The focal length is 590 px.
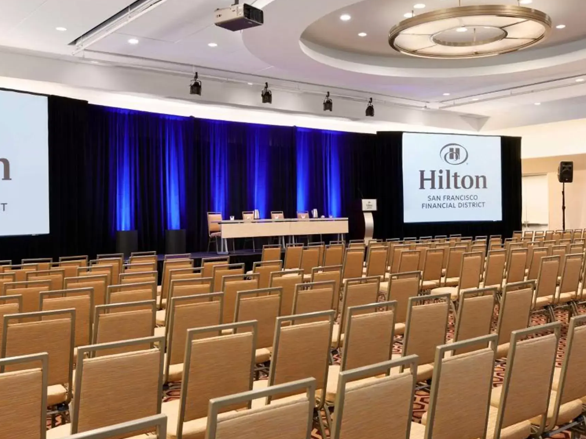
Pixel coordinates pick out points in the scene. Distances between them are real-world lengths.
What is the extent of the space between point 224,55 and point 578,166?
43.6ft

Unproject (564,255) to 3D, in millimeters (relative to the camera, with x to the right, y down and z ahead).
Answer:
(3319, 445, 7020)

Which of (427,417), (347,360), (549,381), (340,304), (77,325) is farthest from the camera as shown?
(340,304)

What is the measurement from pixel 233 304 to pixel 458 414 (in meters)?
2.94

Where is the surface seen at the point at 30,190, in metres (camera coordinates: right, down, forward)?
(-4.77, -0.53, 11.22)

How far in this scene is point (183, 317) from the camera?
13.8ft

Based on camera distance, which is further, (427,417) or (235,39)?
(235,39)

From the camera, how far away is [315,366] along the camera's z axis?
3.40 m

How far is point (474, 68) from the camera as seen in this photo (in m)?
13.2

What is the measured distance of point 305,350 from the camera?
10.9ft

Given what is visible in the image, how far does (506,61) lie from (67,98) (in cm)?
934

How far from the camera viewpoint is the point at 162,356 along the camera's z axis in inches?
111

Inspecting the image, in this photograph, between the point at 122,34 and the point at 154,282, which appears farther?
the point at 122,34

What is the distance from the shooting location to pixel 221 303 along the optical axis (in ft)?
14.3

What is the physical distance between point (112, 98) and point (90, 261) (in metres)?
6.37

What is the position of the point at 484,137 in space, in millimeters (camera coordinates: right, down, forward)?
(5957, -2563, 17964)

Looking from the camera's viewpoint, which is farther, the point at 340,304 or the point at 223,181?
the point at 223,181

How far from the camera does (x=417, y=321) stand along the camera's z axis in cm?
368

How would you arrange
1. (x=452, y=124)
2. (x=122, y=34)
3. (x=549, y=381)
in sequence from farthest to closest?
(x=452, y=124) → (x=122, y=34) → (x=549, y=381)

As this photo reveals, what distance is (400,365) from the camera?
2314mm

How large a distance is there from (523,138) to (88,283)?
61.3ft

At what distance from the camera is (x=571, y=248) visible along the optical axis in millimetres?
9001

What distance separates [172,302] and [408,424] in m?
2.40
